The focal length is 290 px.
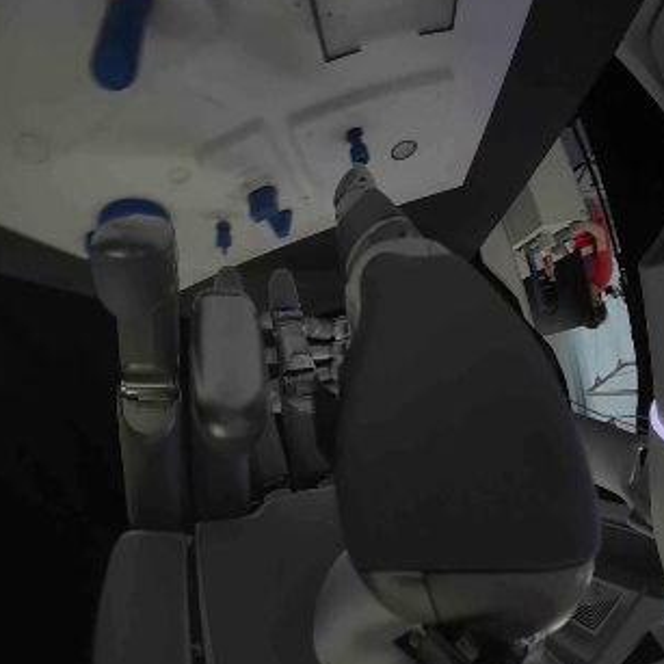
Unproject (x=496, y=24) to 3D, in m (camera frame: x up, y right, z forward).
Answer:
(0.145, 0.097, 0.117)

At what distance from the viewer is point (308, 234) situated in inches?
12.65

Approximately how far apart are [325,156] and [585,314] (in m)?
1.949

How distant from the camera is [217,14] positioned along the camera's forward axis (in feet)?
0.292

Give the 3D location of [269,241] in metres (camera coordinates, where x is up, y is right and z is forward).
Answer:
(0.080, -0.069, 0.311)

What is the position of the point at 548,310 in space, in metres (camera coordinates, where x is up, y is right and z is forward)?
(0.097, 1.376, 1.550)

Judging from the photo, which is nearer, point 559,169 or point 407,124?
point 407,124

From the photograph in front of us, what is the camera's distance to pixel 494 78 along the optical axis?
159 mm

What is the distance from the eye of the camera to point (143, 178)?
16.3cm

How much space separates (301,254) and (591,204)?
9.005 ft

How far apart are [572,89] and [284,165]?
0.265 m

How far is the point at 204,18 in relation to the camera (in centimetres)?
8.5

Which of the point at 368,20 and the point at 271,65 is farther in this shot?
the point at 271,65

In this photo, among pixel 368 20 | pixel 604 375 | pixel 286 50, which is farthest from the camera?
pixel 604 375

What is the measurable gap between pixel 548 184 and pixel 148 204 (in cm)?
190.1

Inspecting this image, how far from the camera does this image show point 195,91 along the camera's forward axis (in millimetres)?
124

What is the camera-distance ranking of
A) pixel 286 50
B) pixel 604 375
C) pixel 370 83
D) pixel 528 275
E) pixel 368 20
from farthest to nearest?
pixel 604 375
pixel 528 275
pixel 370 83
pixel 286 50
pixel 368 20

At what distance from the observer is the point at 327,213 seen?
285 millimetres

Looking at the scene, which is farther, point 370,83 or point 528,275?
point 528,275

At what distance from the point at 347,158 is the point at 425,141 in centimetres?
6.6

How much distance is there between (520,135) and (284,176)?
234mm

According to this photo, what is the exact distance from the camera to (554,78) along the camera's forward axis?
16.0 cm

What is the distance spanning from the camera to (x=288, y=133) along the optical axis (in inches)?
6.90
